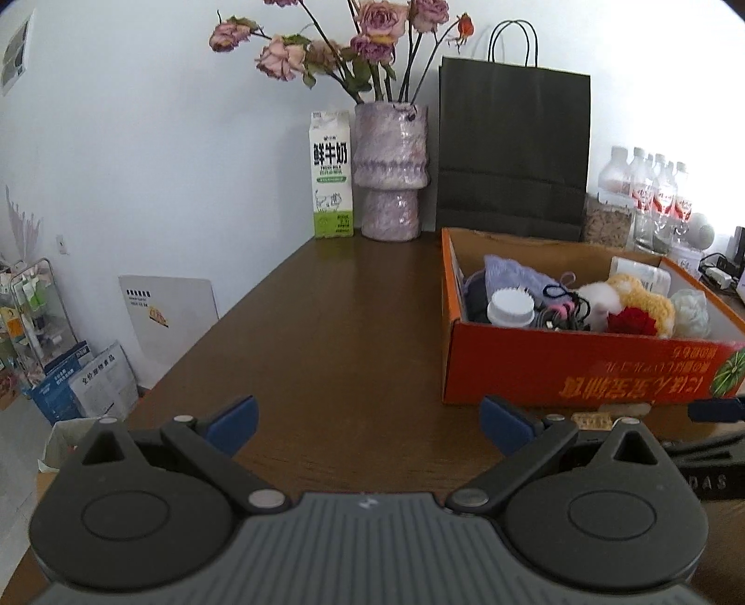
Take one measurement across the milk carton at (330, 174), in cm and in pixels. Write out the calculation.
Actual span ~ 7.0 cm
Opposite edges: (311, 175), (351, 173)
Apparent span = sqrt((351 - 311)**2 + (175 - 173)**2) = 40 px
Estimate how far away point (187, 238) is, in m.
0.819
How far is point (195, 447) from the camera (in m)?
0.074
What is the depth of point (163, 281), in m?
0.903
